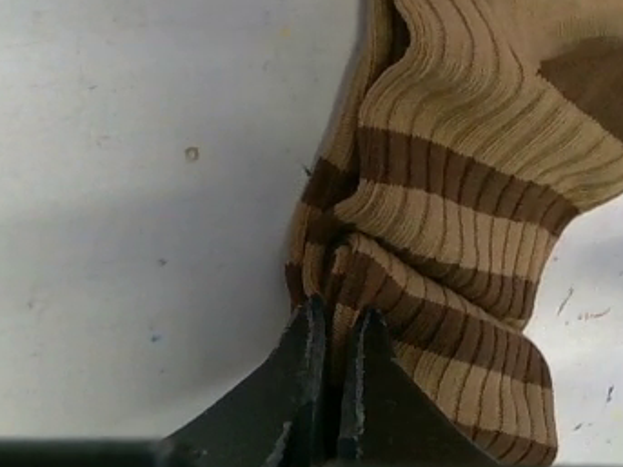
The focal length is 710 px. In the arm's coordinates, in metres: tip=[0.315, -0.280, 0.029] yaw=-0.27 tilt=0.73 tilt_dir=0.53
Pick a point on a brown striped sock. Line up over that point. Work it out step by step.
Brown striped sock: pixel (469, 160)
Where the gripper would land: (311, 291)
Offset right in the picture: about 0.033 m
Offset up in the picture: about 0.029 m
Picture right, in the arm's axes = (cos(yaw), sin(yaw)) = (cos(-0.27), sin(-0.27)) = (0.964, -0.267)
Picture up, in the arm's axes = (-sin(yaw), cos(yaw)) = (0.267, 0.964)
Move = offset right * picture right + offset up * picture up = 0.033 * (0.964, -0.267) + 0.029 * (0.267, 0.964) = (0.040, 0.019) m
New position = tip + move = (0.315, -0.280) + (0.040, 0.019) = (0.355, -0.261) m
Distance to move = sqrt(0.040^2 + 0.019^2) = 0.044 m
Already lined up (within 0.02 m)? 0.044 >= 0.02, so no
